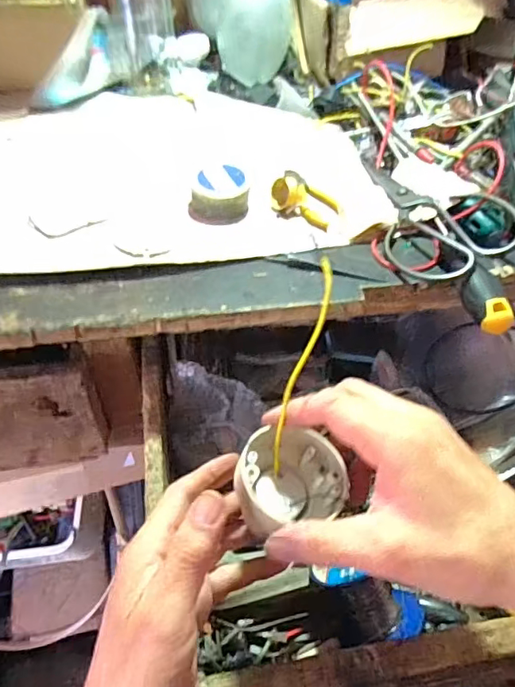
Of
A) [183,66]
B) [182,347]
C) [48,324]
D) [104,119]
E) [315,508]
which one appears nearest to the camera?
[315,508]

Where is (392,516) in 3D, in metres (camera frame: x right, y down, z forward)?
(0.065, 0.083, 0.251)

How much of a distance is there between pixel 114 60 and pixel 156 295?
38.5 cm

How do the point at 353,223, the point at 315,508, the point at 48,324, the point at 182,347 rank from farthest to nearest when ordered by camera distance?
the point at 182,347 > the point at 353,223 > the point at 48,324 > the point at 315,508

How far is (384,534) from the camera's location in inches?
9.68

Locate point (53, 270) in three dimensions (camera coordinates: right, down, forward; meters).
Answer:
(-0.161, -0.057, 0.412)

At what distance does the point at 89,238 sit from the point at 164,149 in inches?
6.46

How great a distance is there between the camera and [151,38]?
646 millimetres

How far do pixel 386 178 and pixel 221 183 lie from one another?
0.160 metres

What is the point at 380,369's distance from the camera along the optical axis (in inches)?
20.71

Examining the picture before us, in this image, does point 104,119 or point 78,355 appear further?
point 104,119

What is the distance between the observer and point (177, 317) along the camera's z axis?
38.8 cm

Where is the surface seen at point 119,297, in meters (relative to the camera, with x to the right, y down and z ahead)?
(-0.105, -0.035, 0.397)

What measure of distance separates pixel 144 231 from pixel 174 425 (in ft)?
0.578

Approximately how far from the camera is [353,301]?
404mm

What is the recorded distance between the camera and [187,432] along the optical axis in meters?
0.476

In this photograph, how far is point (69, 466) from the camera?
743 mm

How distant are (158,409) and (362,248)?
0.720 ft

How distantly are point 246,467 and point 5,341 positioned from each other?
20.4 centimetres

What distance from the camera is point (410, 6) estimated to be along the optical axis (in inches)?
23.56

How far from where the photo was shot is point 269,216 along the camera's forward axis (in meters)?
0.478

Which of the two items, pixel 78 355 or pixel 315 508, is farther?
pixel 78 355

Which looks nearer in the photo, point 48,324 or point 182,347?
point 48,324
